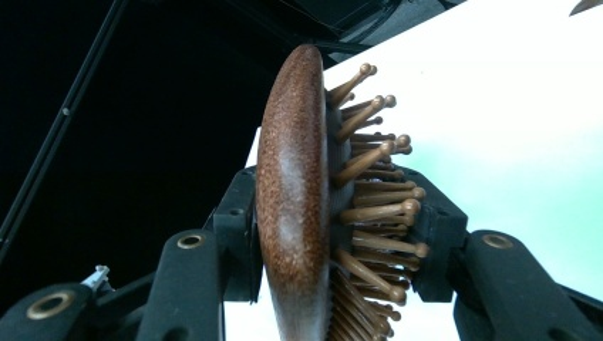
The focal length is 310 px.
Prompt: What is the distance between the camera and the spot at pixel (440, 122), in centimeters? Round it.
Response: 31

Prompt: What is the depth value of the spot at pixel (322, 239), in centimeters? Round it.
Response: 6

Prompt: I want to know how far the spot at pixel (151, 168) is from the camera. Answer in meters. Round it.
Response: 1.28

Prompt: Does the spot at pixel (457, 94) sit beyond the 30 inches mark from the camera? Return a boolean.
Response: false

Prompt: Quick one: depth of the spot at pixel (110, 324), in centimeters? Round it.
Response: 6

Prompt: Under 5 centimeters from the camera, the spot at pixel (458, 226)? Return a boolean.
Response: false

